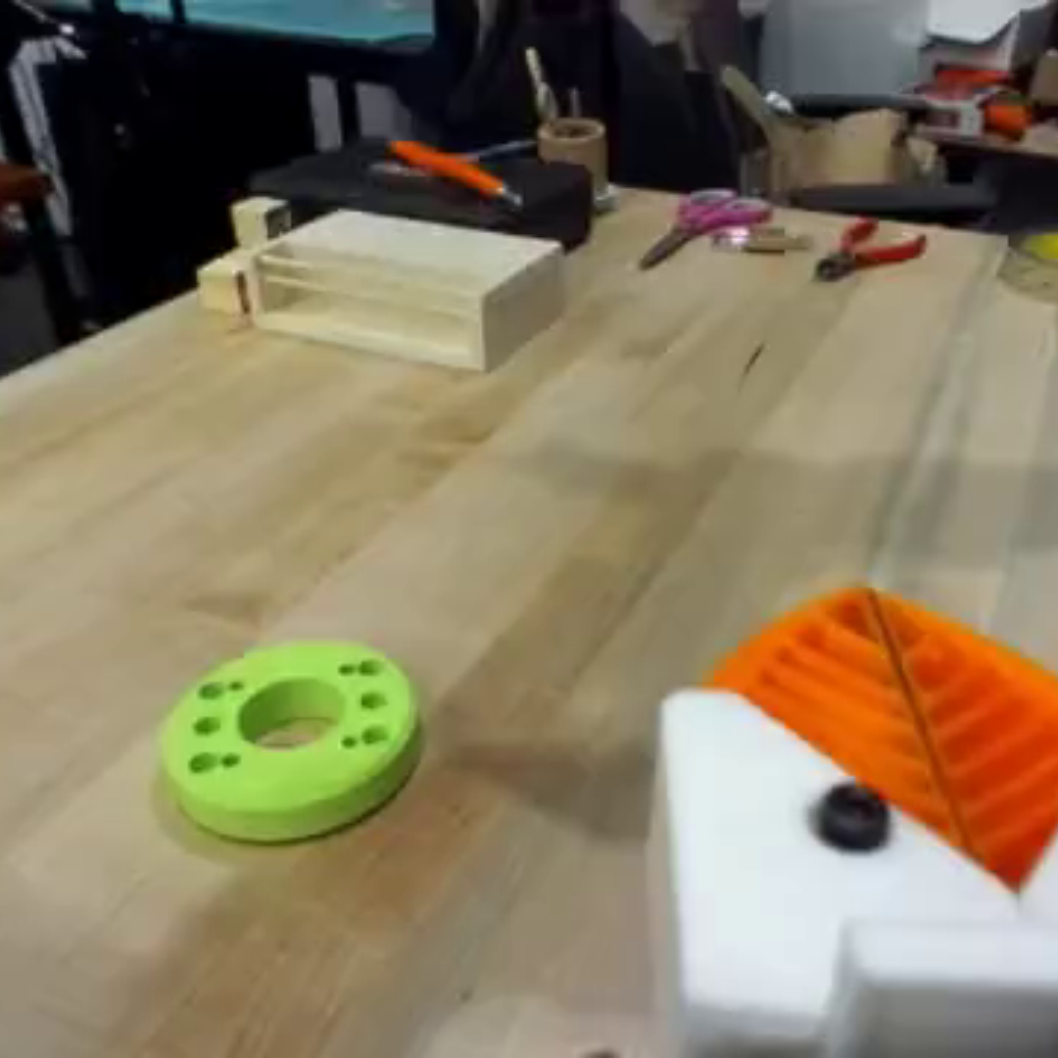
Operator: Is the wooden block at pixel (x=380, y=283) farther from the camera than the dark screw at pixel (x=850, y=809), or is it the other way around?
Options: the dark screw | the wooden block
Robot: the wooden block
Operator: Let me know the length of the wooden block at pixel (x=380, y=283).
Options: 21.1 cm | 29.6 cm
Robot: 21.1 cm
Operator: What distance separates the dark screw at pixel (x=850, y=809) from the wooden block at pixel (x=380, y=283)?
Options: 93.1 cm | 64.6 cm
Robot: 64.6 cm
